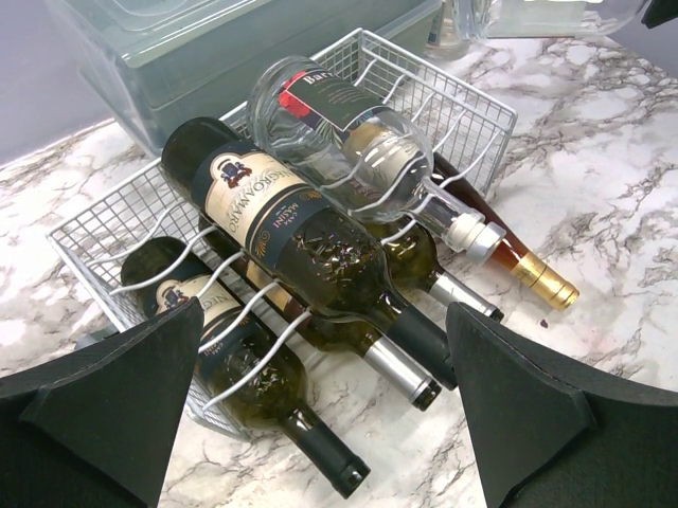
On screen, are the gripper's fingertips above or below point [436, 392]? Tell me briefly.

The gripper's fingertips appear above point [436, 392] in the photo.

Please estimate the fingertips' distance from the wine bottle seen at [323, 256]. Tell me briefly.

About 13.8 cm.

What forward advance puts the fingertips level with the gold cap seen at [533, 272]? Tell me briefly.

17.3 cm from the fingertips.

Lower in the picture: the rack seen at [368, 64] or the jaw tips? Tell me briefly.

The jaw tips are lower in the picture.

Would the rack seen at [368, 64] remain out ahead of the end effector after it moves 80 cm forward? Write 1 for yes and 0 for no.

0

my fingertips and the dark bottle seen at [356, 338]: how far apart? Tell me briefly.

roughly 22.8 cm

